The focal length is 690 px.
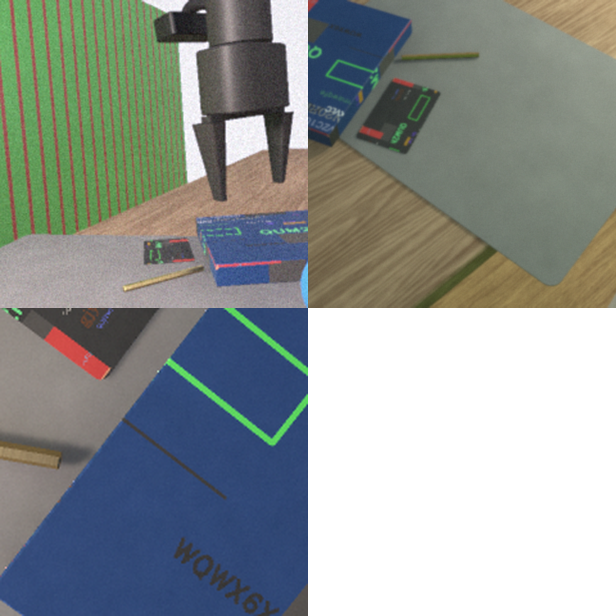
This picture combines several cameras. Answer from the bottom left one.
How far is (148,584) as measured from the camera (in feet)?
0.694

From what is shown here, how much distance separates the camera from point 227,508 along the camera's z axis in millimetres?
209

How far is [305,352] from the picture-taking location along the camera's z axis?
203 millimetres

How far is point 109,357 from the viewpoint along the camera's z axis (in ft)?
0.729

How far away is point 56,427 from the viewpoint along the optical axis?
8.89 inches
